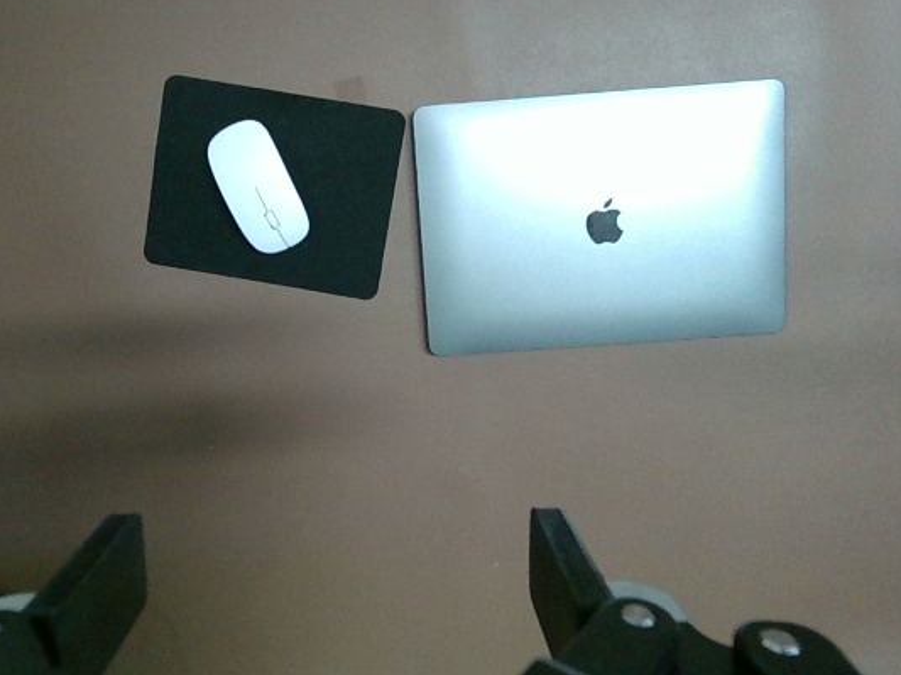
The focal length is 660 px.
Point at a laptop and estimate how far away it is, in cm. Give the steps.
Position in the image: (589, 219)
Edges: (422, 230), (782, 205)
Size in pixels = sqrt((782 - 422)**2 + (230 - 205)**2) = 361 px
True size ~ 30.1 cm
Distance from the camera = focal length * true size / size in pixels = 660 * 30.1 / 361 = 55.0 cm
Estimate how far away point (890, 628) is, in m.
0.588
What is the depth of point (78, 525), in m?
0.605
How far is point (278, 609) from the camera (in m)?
0.608
